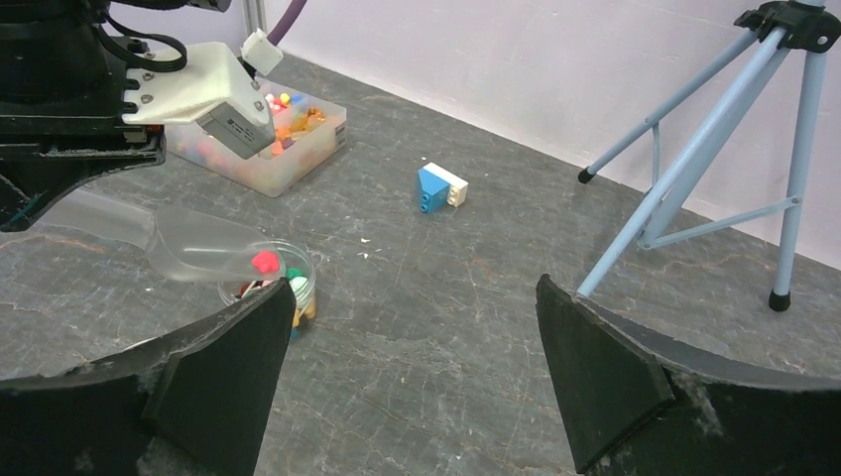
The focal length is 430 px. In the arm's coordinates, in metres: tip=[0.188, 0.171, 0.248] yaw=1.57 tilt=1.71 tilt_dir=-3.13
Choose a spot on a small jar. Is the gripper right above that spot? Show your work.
Small jar: pixel (293, 255)
Going straight down, the gripper lands: below the picture
Gap right in the picture ≈ -0.111 m
Gap up in the picture ≈ 0.238 m
Picture right, in the arm's axes = (cos(yaw), sin(yaw)) = (cos(1.57), sin(1.57)) = (0.001, 1.000)
Picture up, in the arm's axes = (-sin(yaw), cos(yaw)) = (-1.000, 0.001)
Move = gap right × picture right + gap up × picture up = -0.111 × (0.001, 1.000) + 0.238 × (-1.000, 0.001) = (-0.238, -0.111) m
New position = tip + move = (0.188, 0.171) + (-0.238, -0.111) = (-0.050, 0.060) m
Length of the move = √((-0.238)² + (-0.111)²) = 0.263 m
Lined up (within 0.02 m)? 0.263 ≥ 0.02, so no
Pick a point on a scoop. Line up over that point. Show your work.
Scoop: pixel (193, 257)
Going straight down, the gripper lands: below the picture
Gap right in the picture ≈ -0.214 m
Gap up in the picture ≈ 0.227 m
Picture right, in the arm's axes = (cos(yaw), sin(yaw)) = (cos(1.57), sin(1.57)) = (0.001, 1.000)
Picture up, in the arm's axes = (-sin(yaw), cos(yaw)) = (-1.000, 0.001)
Move = gap right × picture right + gap up × picture up = -0.214 × (0.001, 1.000) + 0.227 × (-1.000, 0.001) = (-0.227, -0.214) m
New position = tip + move = (0.188, 0.171) + (-0.227, -0.214) = (-0.039, -0.043) m
Length of the move = √((-0.227)² + (-0.214)²) = 0.312 m
Already lined up (within 0.02 m)? 0.312 ≥ 0.02, so no
